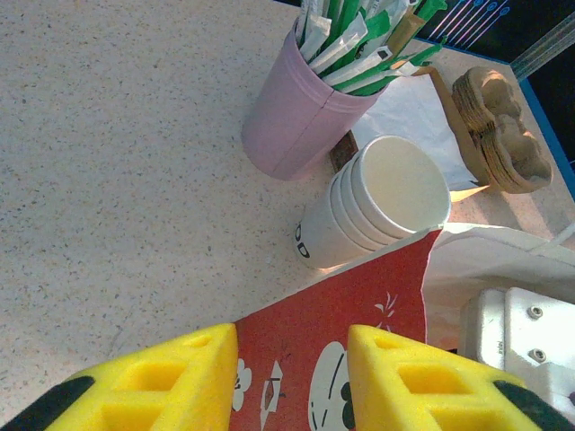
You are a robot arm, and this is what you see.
Quick one: depth of the pink cup at pixel column 293, row 126? No need to be exact. Write numbers in words.
Three hundred forty-one millimetres.

distance from camera to the spot at column 167, row 191? No need to be exact. Write numbers in words.
Three hundred sixty-five millimetres.

Give me the direct distance from the spot at column 349, row 343 to the pink cup at pixel column 293, row 126. No need to be exact. Write numbers in words.
Two hundred seventy-eight millimetres.

